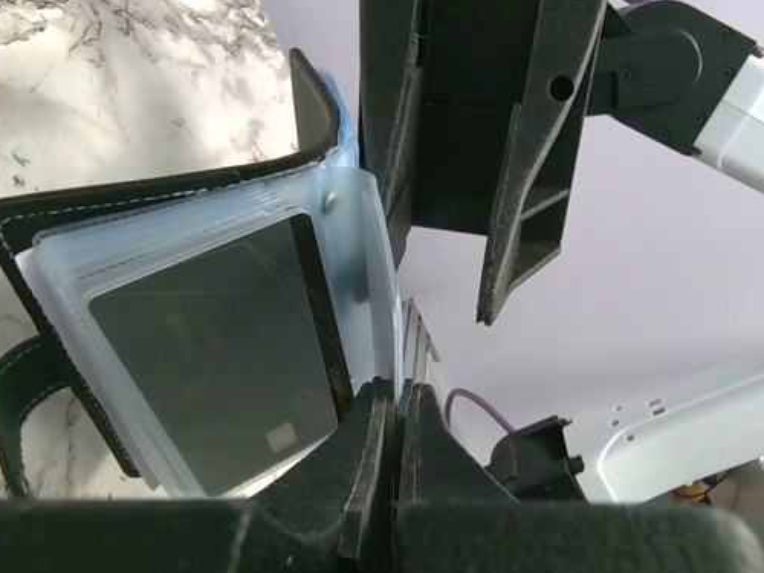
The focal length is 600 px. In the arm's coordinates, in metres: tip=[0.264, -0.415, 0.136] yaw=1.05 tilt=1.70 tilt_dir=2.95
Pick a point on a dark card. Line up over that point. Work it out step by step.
Dark card: at (225, 336)
Spot straight below the gripper: (18, 518)
Gap right in the image ≈ -0.025 m (measured parallel to the ground, though from here the point appears right of the landing spot)
Gap up in the image ≈ 0.014 m
Image right, in the arm's axes = (cos(yaw), sin(yaw)) = (cos(1.05), sin(1.05)) = (0.498, 0.867)
Image up, in the arm's axes = (-sin(yaw), cos(yaw)) = (-0.867, 0.498)
Move = gap right * image right + gap up * image up = -0.025 * (0.498, 0.867) + 0.014 * (-0.867, 0.498) = (-0.025, -0.015) m
Goal = tip + move = (0.264, -0.415) + (-0.025, -0.015) = (0.239, -0.430) m
Length of the move = sqrt((-0.025)^2 + (-0.015)^2) = 0.029 m
Already lined up (within 0.02 m)? 0.029 >= 0.02, so no
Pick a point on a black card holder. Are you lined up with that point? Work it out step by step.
Black card holder: at (37, 367)
Spot straight below the gripper: (18, 518)
Gap right in the image ≈ -0.029 m (measured parallel to the ground, though from here the point appears right of the landing spot)
Gap up in the image ≈ 0.034 m
Image right, in the arm's axes = (cos(yaw), sin(yaw)) = (cos(1.05), sin(1.05)) = (0.498, 0.867)
Image up, in the arm's axes = (-sin(yaw), cos(yaw)) = (-0.867, 0.498)
Move = gap right * image right + gap up * image up = -0.029 * (0.498, 0.867) + 0.034 * (-0.867, 0.498) = (-0.044, -0.008) m
Goal = tip + move = (0.264, -0.415) + (-0.044, -0.008) = (0.220, -0.423) m
Length of the move = sqrt((-0.044)^2 + (-0.008)^2) = 0.045 m
Lined up (within 0.02 m)? 0.045 >= 0.02, so no
